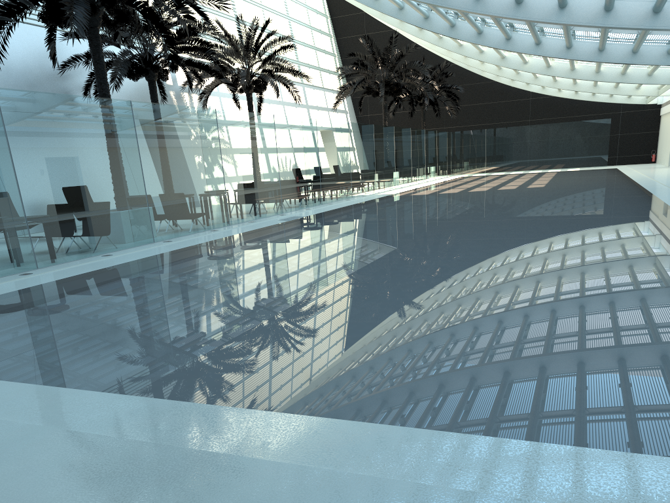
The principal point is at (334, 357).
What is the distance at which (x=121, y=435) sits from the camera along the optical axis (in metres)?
3.07

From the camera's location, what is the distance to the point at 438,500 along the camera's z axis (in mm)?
2266

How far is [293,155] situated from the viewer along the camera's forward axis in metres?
16.8

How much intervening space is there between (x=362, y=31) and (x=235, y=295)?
3769 centimetres

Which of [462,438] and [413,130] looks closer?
[462,438]

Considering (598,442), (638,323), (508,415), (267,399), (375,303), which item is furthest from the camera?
(375,303)

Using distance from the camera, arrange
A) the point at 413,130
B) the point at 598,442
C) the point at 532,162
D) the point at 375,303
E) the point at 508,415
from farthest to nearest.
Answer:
1. the point at 532,162
2. the point at 413,130
3. the point at 375,303
4. the point at 508,415
5. the point at 598,442

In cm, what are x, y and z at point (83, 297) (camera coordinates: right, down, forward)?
(-305, -74, 693)

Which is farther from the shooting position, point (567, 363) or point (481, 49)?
point (481, 49)

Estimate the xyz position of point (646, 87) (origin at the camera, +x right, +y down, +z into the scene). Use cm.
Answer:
(1498, -1300, 2746)

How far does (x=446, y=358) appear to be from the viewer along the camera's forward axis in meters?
3.96

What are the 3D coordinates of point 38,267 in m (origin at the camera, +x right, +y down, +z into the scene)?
(-4.73, -1.44, 9.09)

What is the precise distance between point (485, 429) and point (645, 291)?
3431mm

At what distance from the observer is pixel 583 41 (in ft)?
58.3

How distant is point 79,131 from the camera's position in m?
9.67

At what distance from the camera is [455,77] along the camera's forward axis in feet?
120

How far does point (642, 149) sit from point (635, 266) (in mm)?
33174

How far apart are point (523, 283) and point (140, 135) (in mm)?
8369

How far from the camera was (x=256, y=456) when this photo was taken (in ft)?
9.00

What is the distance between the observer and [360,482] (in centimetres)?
243

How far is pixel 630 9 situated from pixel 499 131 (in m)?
24.3

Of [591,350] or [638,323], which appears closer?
[591,350]

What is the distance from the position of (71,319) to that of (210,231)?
299 inches
